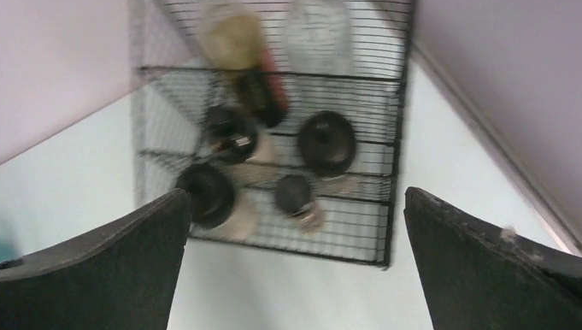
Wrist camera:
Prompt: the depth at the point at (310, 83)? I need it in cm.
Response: 36.0 centimetres.

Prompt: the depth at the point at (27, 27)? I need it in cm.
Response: 42.6 centimetres.

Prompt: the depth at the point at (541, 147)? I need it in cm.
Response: 40.9 centimetres.

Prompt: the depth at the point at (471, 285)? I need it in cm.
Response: 9.4 centimetres.

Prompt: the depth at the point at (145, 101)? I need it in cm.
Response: 58.0 centimetres.

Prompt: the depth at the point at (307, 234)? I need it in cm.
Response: 46.9 centimetres.

